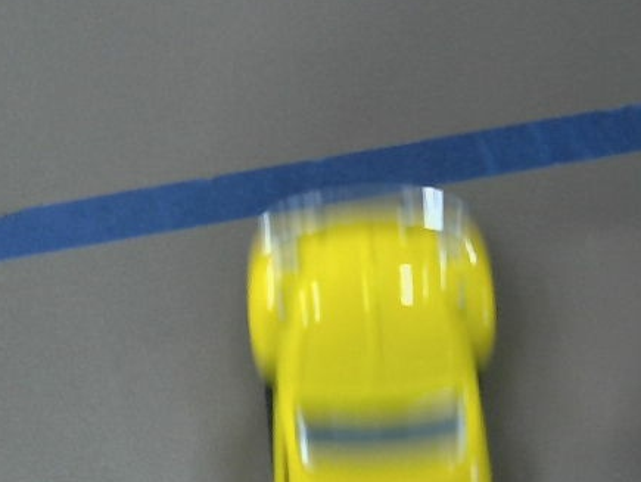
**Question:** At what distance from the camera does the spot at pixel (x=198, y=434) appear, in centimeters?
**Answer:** 15.7 centimeters

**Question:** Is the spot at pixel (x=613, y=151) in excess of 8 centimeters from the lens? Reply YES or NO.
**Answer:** YES

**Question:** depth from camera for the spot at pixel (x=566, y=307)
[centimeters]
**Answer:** 15.3 centimeters

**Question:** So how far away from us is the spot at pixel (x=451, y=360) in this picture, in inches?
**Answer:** 4.8 inches

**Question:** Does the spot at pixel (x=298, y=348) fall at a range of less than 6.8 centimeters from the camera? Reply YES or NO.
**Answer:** NO

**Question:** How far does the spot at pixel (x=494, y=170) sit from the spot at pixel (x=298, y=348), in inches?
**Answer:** 2.4 inches

